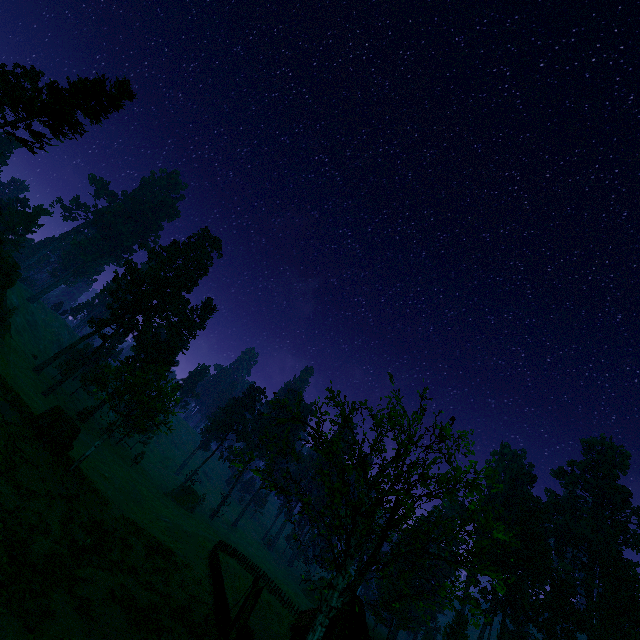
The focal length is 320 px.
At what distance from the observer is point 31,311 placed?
3078 inches

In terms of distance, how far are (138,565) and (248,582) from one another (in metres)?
27.2

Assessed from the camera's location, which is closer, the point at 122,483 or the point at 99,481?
the point at 99,481

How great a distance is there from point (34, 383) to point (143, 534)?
33.6 metres

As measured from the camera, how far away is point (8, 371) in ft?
100

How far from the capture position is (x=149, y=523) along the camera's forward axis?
35.5 meters

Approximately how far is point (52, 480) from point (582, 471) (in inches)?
3906

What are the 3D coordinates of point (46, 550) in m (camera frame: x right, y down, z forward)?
(-13.25, 11.16, 15.50)

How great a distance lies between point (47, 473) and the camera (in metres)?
21.8

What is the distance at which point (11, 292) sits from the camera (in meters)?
72.9

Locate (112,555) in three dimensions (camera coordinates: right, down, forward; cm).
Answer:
(-1293, 1467, 1994)

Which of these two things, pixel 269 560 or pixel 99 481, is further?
pixel 269 560

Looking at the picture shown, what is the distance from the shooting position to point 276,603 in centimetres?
4381

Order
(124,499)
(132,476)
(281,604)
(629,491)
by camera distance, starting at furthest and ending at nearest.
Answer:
1. (629,491)
2. (132,476)
3. (281,604)
4. (124,499)

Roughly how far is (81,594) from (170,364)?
52483mm

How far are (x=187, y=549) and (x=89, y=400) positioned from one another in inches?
2335

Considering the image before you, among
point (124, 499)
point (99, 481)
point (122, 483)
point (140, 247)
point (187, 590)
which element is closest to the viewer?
point (187, 590)

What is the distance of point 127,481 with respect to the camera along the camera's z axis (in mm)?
45438

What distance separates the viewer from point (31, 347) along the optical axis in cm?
7050

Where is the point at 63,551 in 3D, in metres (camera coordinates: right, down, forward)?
(-13.21, 11.93, 16.48)

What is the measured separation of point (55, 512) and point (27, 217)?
82.8m

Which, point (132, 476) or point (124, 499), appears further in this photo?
point (132, 476)

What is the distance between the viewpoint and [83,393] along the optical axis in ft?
251
